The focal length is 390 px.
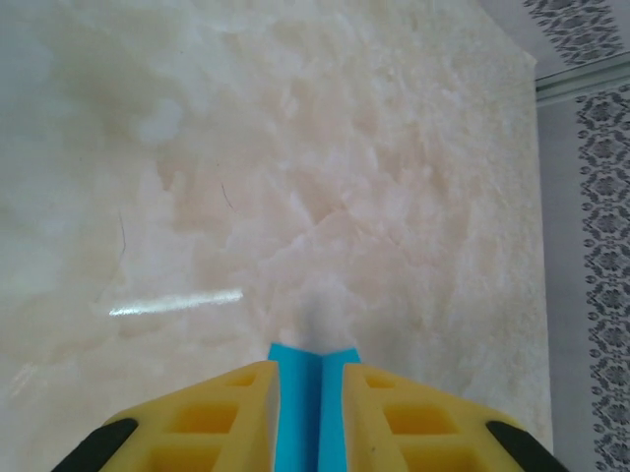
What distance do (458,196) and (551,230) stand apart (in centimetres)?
38.7

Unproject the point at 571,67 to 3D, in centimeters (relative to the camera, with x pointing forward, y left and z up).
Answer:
(60.9, -41.8, 27.4)

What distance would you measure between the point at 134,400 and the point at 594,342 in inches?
27.97

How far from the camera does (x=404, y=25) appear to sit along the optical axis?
0.320 metres

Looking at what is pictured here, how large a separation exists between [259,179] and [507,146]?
1.339ft

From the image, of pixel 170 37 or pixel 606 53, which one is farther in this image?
pixel 606 53

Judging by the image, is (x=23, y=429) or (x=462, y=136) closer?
(x=23, y=429)

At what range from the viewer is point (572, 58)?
1.917 ft

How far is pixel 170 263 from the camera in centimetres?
17.0

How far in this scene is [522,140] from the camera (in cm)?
53.5

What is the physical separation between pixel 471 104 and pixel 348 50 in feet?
0.679

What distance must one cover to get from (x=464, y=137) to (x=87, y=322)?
375 millimetres

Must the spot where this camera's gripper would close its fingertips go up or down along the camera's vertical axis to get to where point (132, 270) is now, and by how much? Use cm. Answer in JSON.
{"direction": "up", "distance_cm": 2.1}

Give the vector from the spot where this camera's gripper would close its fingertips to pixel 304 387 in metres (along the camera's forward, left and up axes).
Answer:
(0.119, 0.003, -0.048)

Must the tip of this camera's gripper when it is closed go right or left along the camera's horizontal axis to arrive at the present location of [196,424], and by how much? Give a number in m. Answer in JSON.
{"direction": "left", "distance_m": 0.022}

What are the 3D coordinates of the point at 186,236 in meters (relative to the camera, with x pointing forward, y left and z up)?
(0.176, 0.055, 0.001)

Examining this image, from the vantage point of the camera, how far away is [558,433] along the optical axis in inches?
25.61

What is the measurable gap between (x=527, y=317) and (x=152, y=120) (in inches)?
20.76

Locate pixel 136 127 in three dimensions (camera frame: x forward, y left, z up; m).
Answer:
(0.161, 0.072, 0.047)

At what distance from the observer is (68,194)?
0.468ft

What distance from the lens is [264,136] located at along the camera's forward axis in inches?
8.26

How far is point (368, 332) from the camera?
10.57 inches

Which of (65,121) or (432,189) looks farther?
(432,189)

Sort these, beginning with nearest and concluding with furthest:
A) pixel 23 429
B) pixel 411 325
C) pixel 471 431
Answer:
pixel 471 431 → pixel 23 429 → pixel 411 325

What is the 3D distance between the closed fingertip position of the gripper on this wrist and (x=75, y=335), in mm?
100

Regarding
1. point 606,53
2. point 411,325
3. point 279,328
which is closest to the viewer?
point 279,328

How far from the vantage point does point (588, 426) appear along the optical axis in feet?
2.042
